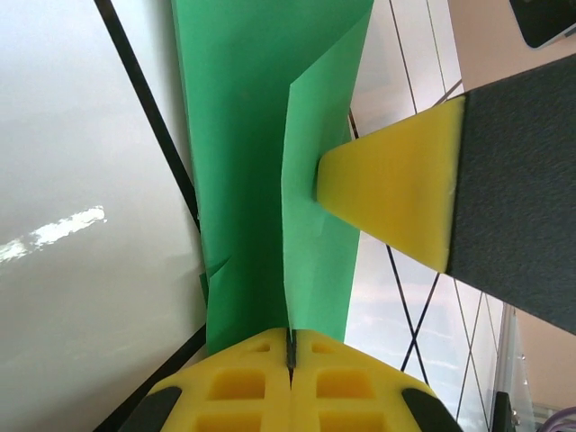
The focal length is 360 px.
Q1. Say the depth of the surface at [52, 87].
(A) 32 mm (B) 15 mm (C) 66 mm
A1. C

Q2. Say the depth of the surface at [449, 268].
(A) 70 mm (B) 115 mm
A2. A

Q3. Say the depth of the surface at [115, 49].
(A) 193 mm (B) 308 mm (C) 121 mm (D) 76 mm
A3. D

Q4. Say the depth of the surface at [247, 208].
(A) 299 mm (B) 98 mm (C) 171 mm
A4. B

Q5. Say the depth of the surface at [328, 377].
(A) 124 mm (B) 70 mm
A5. B

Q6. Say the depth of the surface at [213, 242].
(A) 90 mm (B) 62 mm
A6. A

